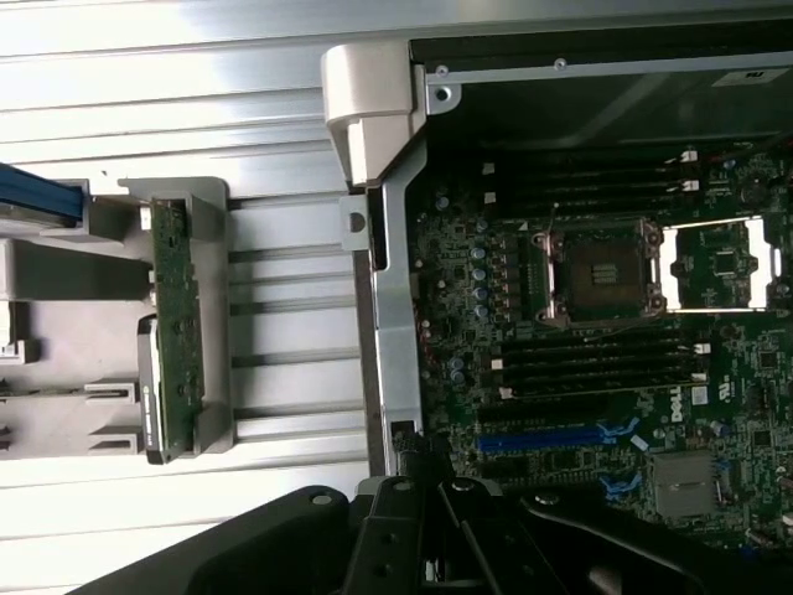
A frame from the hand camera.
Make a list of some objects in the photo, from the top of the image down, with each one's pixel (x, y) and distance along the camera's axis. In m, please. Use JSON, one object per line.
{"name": "blue plastic part", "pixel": [20, 189], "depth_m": 0.268}
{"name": "green computer motherboard", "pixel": [616, 326], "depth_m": 0.353}
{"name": "green circuit board", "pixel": [181, 383], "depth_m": 0.312}
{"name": "blue plastic part", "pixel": [587, 435], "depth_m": 0.353}
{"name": "blue plastic part", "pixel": [613, 490], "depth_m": 0.348}
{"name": "blue plastic part", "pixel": [747, 552], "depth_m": 0.361}

